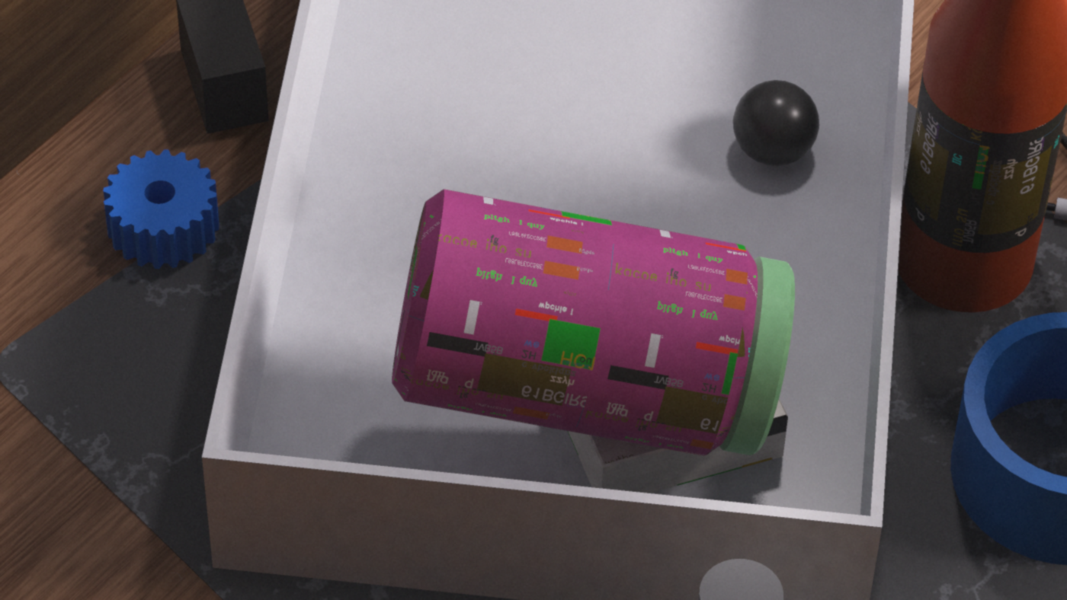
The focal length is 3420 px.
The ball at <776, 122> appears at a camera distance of 1.47 metres.
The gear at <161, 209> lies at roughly 1.45 metres from the camera.
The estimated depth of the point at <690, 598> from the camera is 1.34 metres.
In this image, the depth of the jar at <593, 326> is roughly 1.30 metres.
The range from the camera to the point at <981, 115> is 1.36 metres.
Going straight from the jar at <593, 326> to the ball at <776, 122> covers 0.21 metres.
